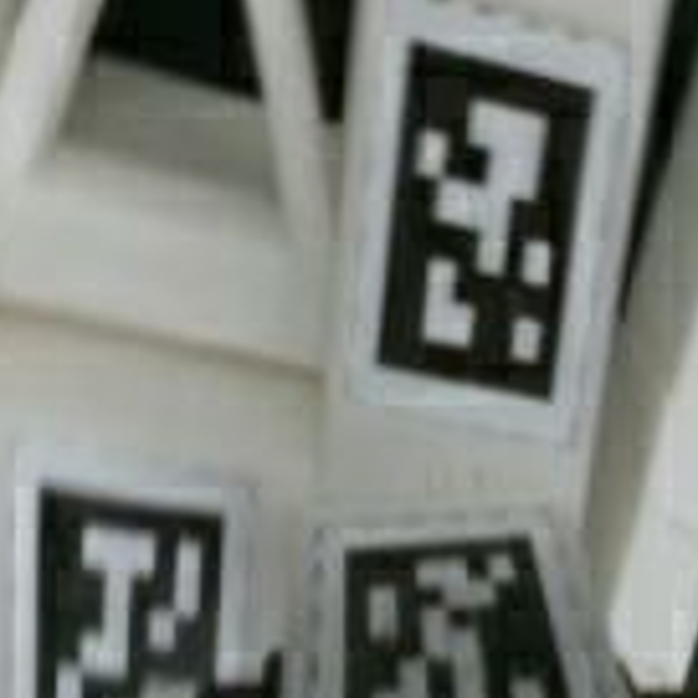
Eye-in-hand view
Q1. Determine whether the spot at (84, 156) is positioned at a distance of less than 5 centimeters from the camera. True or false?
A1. False.

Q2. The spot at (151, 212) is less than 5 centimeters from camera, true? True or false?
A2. False.

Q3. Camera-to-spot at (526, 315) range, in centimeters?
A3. 8.9 centimeters.

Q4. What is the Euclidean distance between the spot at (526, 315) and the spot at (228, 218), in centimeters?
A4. 3.5 centimeters.

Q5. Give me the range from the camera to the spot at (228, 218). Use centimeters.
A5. 9.7 centimeters.

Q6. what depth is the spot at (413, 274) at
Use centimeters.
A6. 8.8 centimeters.

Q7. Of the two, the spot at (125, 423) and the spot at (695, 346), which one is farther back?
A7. The spot at (695, 346).

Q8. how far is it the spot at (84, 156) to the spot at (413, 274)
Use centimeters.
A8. 4.0 centimeters.

